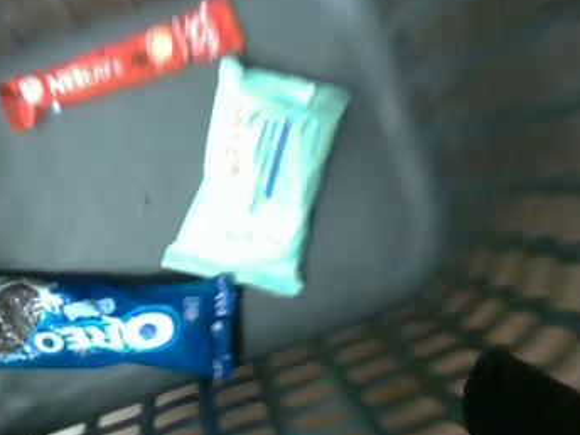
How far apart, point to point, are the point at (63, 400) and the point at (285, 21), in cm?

roughly 28.1 centimetres

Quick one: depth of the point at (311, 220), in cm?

The point at (311, 220) sits about 35.4 centimetres away.

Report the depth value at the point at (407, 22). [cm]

Somewhere near 32.4 centimetres.

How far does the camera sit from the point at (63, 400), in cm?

It's about 33.8 centimetres away.

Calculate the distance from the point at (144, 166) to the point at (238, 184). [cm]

Approximately 6.4 centimetres.

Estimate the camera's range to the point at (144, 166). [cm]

That's 33.7 centimetres.

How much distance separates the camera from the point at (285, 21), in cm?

It's about 34.5 centimetres away.

